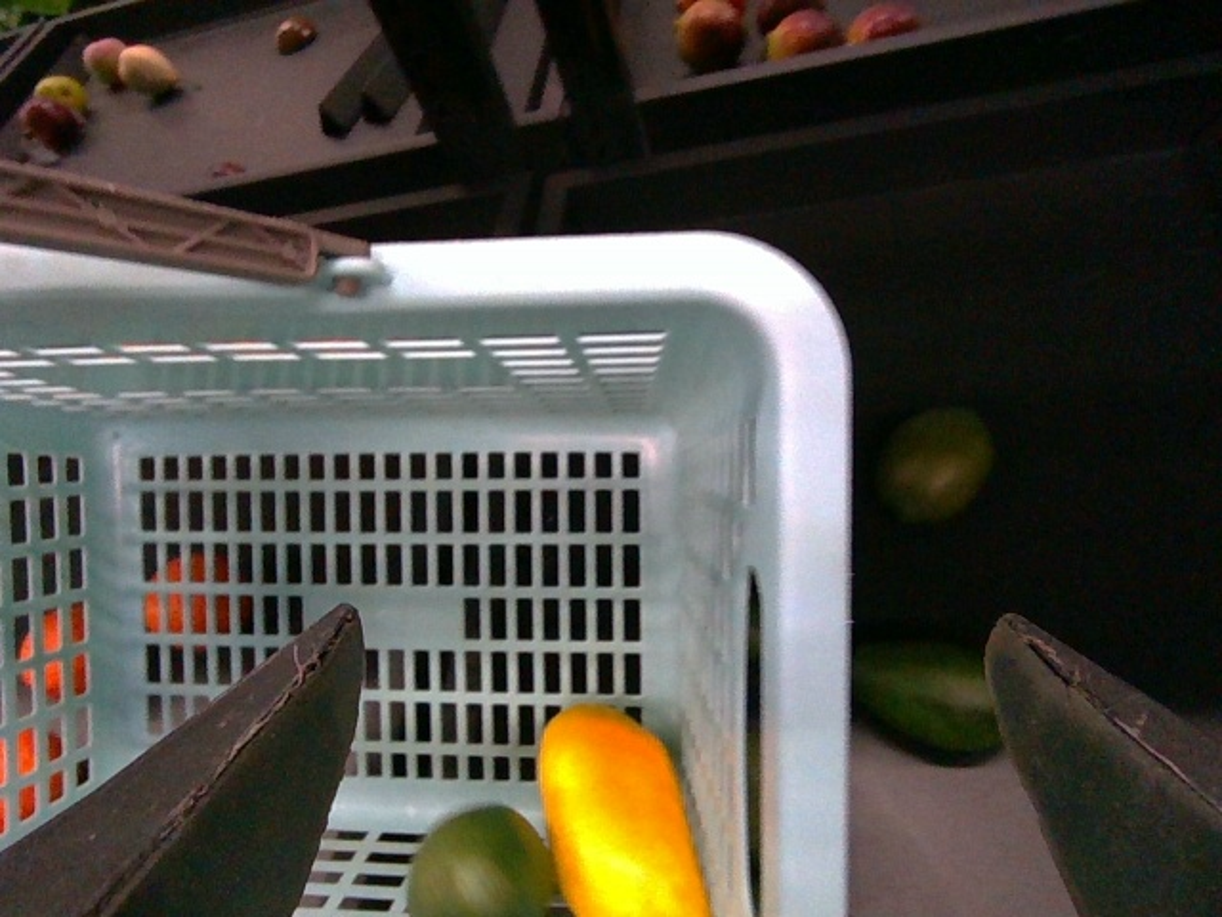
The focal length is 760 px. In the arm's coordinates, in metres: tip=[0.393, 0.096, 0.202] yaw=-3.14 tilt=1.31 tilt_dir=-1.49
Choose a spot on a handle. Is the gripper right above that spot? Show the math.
Handle: at (52, 209)
Spot straight below the gripper: (773, 905)
Gap right in the picture ≈ -0.104 m
Gap up in the picture ≈ 0.076 m
Picture right, in the arm's axes = (cos(yaw), sin(yaw)) = (cos(-3.14), sin(-3.14)) = (-1.000, -0.002)
Picture up, in the arm's axes = (-sin(yaw), cos(yaw)) = (0.002, -1.000)
Move = gap right · picture right + gap up · picture up = -0.104 · (-1.000, -0.002) + 0.076 · (0.002, -1.000) = (0.104, -0.076) m
Goal = tip + move = (0.393, 0.096) + (0.104, -0.076) = (0.497, 0.020) m
Length of the move = √(0.104² + (-0.076)²) = 0.129 m
Lined up (within 0.02 m)? 0.129 ≥ 0.02, so no
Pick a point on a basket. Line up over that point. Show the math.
Basket: at (537, 449)
Spot straight below the gripper: (773, 905)
Gap right in the picture ≈ -0.097 m
Gap up in the picture ≈ 0.230 m
Picture right, in the arm's axes = (cos(yaw), sin(yaw)) = (cos(-3.14), sin(-3.14)) = (-1.000, -0.002)
Picture up, in the arm's axes = (-sin(yaw), cos(yaw)) = (0.002, -1.000)
Move = gap right · picture right + gap up · picture up = -0.097 · (-1.000, -0.002) + 0.230 · (0.002, -1.000) = (0.097, -0.230) m
Goal = tip + move = (0.393, 0.096) + (0.097, -0.230) = (0.490, -0.134) m
Length of the move = √(0.097² + (-0.230)²) = 0.250 m
Lined up before moving (within 0.02 m)? 0.250 ≥ 0.02, so no
